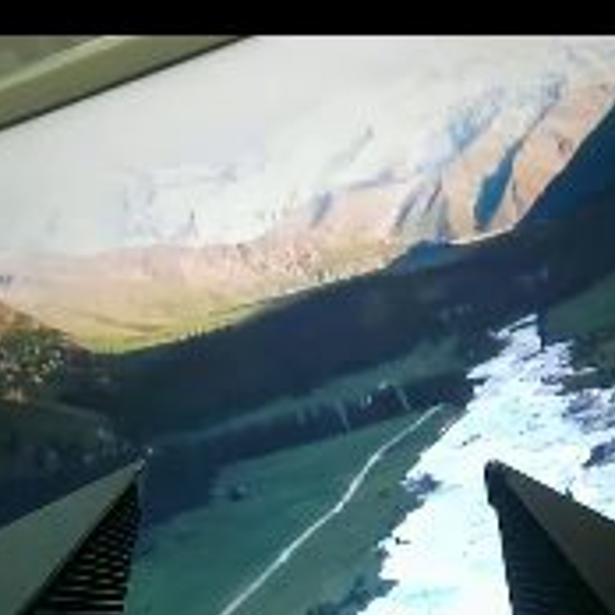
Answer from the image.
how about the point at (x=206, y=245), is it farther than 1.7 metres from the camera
No
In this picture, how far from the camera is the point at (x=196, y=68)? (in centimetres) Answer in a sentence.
The z-distance from the camera to the point at (x=196, y=68) is 86.2 centimetres.
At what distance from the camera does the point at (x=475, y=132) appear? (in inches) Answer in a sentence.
Measured from the camera, the point at (x=475, y=132) is 28.7 inches away.
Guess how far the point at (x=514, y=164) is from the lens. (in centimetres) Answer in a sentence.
From the lens, the point at (x=514, y=164) is about 70.1 centimetres away.
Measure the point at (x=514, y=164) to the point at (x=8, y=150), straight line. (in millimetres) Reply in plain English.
Straight-line distance, the point at (x=514, y=164) to the point at (x=8, y=150): 503 millimetres.
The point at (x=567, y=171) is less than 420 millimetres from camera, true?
No
